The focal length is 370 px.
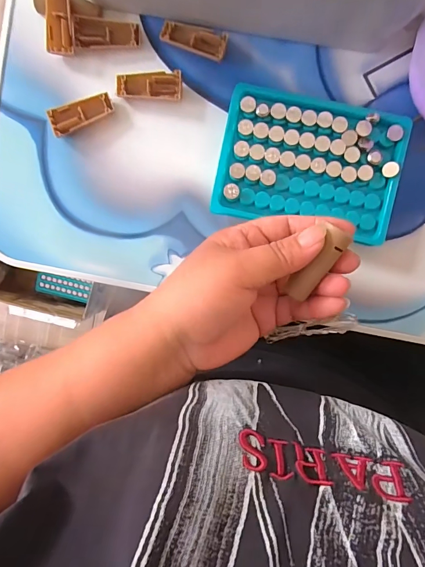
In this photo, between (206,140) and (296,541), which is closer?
(296,541)

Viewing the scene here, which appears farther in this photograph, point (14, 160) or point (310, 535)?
point (14, 160)

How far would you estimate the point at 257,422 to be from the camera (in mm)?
196

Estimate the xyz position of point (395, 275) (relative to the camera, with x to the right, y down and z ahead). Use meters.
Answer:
(0.147, -0.006, 0.295)

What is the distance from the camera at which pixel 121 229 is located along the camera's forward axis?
296 mm

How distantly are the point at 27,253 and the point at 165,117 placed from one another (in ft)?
0.52

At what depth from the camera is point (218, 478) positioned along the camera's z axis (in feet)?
0.53

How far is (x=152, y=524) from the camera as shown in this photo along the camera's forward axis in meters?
0.14

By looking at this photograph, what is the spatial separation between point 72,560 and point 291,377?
0.21m

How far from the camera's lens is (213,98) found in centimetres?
28.9

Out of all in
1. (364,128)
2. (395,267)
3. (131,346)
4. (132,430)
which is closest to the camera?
(132,430)

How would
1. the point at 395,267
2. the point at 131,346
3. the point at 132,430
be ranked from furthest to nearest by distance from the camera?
the point at 395,267, the point at 131,346, the point at 132,430

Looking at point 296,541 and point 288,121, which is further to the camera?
point 288,121

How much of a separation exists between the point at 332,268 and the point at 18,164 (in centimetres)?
25.3

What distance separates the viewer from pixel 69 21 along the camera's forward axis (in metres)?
0.28

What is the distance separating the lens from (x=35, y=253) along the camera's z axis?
0.993ft

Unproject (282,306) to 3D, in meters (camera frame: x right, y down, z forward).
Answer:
(0.048, 0.016, 0.250)

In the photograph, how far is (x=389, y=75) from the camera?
0.941 ft

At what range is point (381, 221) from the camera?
0.27 m

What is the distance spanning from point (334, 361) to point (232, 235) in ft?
0.51

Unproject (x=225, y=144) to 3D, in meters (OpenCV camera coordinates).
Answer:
(0.010, -0.104, 0.274)

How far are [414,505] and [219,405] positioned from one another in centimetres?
10.3

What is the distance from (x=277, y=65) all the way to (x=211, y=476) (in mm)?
288
